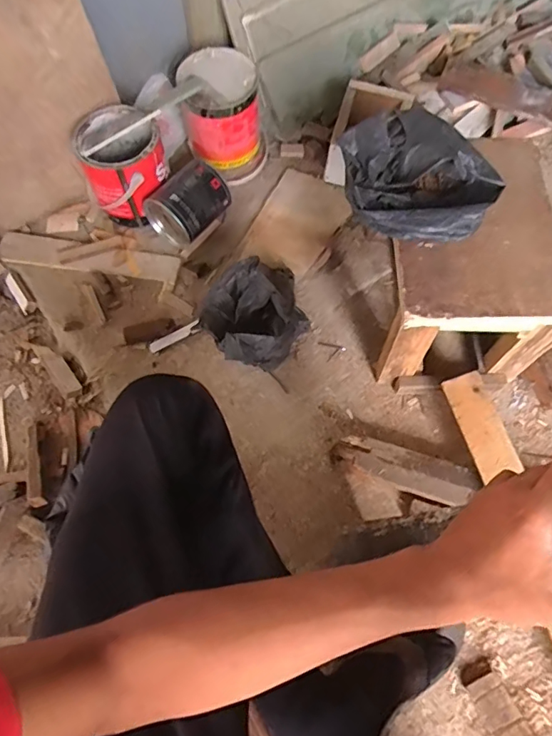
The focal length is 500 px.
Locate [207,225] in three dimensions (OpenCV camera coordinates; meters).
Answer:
(-0.132, -0.274, 0.944)

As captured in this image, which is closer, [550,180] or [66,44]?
[66,44]

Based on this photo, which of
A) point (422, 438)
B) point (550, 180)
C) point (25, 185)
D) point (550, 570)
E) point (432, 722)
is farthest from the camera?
point (550, 180)

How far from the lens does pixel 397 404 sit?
2.683 feet

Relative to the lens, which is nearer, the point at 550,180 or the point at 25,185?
the point at 25,185

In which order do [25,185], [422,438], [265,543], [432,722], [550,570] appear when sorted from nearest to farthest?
[550,570] → [265,543] → [432,722] → [422,438] → [25,185]

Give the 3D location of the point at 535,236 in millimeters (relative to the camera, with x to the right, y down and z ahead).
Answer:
(356, -181, 683)

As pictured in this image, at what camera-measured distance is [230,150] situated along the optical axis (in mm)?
997

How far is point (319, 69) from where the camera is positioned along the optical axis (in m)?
1.04

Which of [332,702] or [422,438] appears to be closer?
[332,702]

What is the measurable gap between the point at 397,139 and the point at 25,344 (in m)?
0.72

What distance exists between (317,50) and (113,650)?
3.679 feet

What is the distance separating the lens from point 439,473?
0.73 meters

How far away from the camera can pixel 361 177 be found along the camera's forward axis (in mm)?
691

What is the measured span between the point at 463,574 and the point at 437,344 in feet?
1.88

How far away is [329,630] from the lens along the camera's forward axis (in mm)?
348

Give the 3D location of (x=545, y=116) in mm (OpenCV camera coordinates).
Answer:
(551, -513, 1005)

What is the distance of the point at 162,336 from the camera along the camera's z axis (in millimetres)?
865

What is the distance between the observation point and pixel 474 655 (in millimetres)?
676

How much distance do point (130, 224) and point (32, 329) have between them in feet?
0.90

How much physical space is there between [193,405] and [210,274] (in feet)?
1.50

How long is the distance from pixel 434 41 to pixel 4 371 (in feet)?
3.78

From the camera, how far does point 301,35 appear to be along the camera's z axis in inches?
39.73
